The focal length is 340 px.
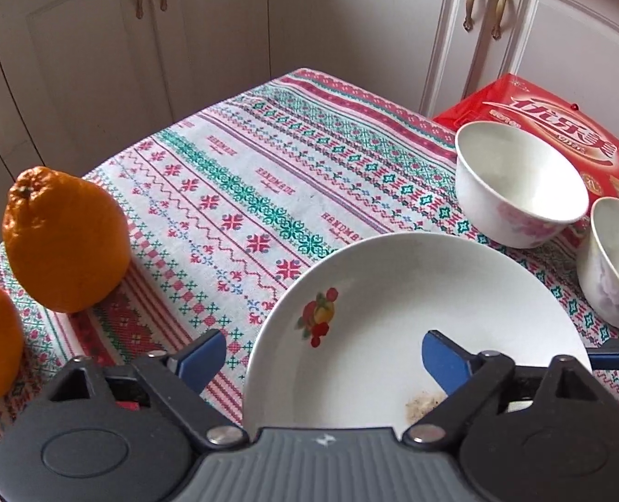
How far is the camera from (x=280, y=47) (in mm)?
931

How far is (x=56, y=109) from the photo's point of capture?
0.566m

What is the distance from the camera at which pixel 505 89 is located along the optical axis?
419mm

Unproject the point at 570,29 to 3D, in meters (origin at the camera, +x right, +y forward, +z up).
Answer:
(0.480, 0.396, 0.419)

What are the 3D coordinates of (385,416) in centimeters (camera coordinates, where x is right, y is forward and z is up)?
(3.7, 15.5, -8.3)

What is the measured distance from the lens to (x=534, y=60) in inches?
19.51

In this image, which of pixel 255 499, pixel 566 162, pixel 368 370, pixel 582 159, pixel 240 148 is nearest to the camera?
pixel 255 499

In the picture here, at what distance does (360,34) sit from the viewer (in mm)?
730

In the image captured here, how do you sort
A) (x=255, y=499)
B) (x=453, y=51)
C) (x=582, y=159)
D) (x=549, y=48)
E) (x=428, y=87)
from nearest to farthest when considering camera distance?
(x=255, y=499), (x=582, y=159), (x=549, y=48), (x=453, y=51), (x=428, y=87)

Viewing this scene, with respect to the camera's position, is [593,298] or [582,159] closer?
[593,298]

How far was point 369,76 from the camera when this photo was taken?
79.8 cm

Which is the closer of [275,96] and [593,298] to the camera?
[593,298]

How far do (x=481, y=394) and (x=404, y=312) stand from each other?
0.112m

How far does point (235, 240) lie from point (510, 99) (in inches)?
17.18

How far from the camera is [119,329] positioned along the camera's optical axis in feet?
0.588

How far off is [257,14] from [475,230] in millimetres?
950

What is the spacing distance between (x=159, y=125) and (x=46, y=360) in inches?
32.64

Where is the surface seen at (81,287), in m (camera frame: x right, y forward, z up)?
(-0.128, 0.161, -0.020)

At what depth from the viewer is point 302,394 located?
152mm

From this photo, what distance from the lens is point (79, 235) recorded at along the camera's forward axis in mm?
149

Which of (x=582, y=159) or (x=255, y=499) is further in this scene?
(x=582, y=159)

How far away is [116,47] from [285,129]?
629 mm

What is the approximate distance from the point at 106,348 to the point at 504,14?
786mm
